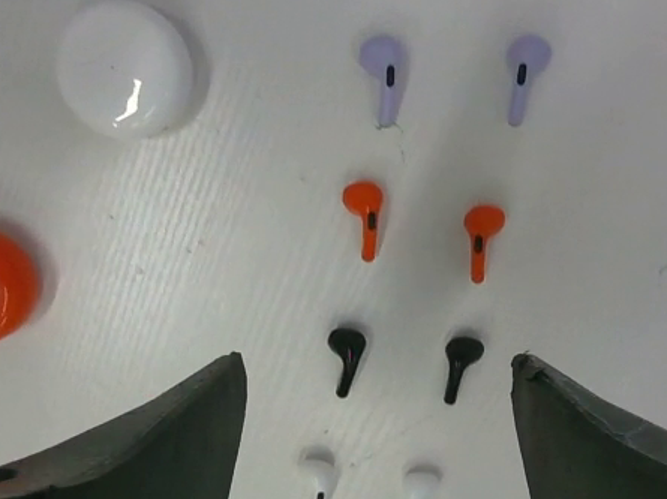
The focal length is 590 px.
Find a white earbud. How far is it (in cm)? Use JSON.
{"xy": [317, 463], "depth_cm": 26.5}
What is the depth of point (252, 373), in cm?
25.9
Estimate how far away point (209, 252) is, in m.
0.245
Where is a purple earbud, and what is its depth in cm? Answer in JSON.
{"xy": [379, 54], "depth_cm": 22.2}
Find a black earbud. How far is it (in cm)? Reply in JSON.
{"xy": [346, 342], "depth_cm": 25.0}
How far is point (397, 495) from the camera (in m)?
0.277
